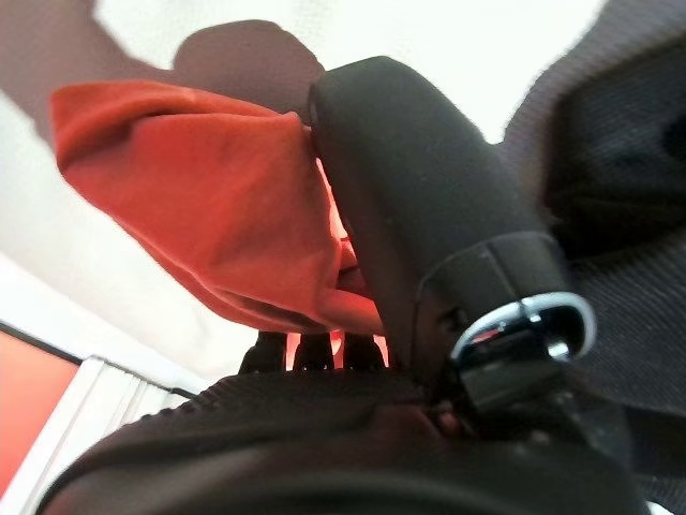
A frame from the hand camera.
### I'd like the distance from the camera to pixel 214,170.
0.102 m

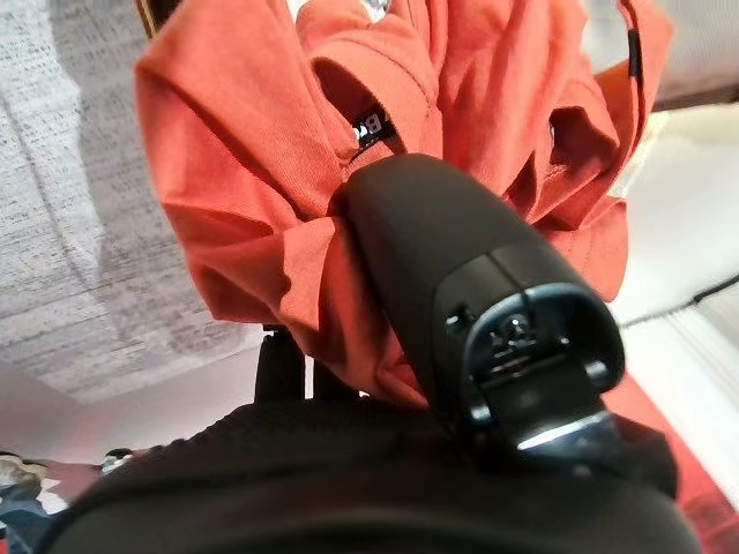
### I'd like the distance from the camera to pixel 144,38.
0.655 m

